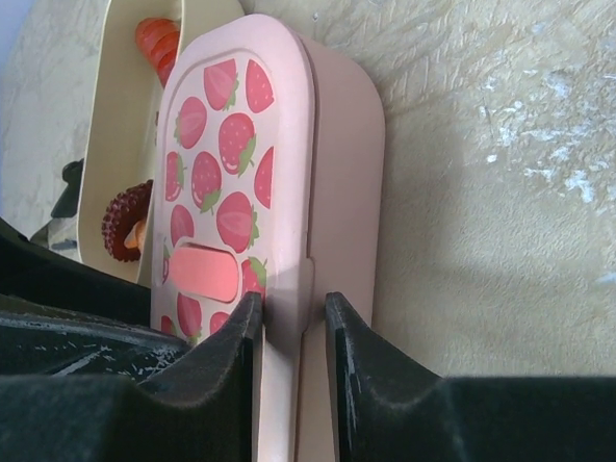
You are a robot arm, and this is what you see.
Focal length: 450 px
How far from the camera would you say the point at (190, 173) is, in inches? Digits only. 7.2
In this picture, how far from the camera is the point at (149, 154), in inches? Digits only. 11.9
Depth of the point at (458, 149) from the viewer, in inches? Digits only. 6.2
